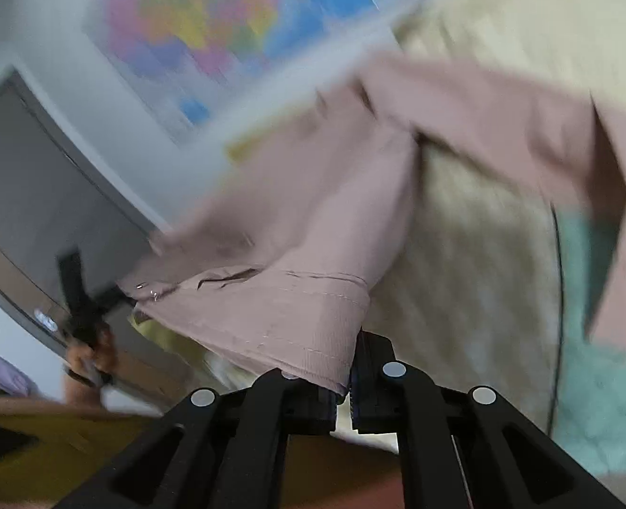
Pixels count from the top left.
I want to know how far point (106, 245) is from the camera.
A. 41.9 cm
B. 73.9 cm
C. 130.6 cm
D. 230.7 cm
C.
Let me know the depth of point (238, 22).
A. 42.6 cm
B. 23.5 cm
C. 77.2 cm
A.
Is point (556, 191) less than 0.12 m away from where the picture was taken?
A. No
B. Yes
A.
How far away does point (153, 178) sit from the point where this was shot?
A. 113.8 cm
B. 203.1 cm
A.
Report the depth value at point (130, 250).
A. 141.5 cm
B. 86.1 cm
A.
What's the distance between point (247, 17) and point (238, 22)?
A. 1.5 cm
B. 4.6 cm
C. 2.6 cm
C.
